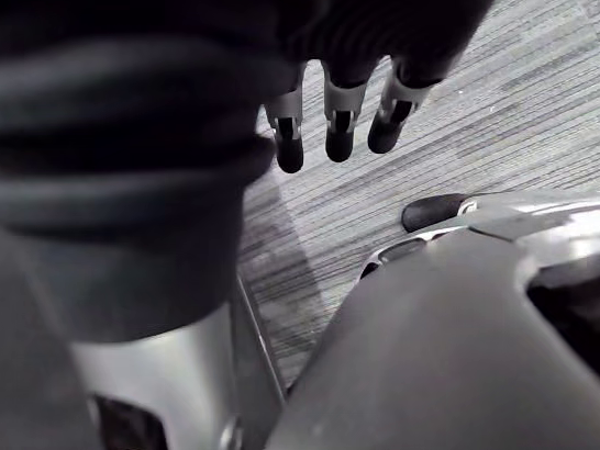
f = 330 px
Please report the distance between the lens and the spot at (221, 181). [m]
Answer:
The camera depth at the spot at (221, 181) is 0.059 metres.
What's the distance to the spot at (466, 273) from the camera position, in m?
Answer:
The z-distance from the camera to the spot at (466, 273) is 0.130 metres.
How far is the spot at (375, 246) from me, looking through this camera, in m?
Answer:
Along the camera's viewing axis, the spot at (375, 246) is 0.657 metres out.
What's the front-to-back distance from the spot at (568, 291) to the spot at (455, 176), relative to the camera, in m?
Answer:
From the camera, the spot at (455, 176) is more distant than the spot at (568, 291) by 0.493 metres.
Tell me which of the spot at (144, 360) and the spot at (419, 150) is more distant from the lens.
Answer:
Given the spot at (144, 360) and the spot at (419, 150), the farther one from the lens is the spot at (419, 150).
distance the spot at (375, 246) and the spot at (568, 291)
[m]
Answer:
From the spot at (375, 246) to the spot at (568, 291) it is 0.545 metres.
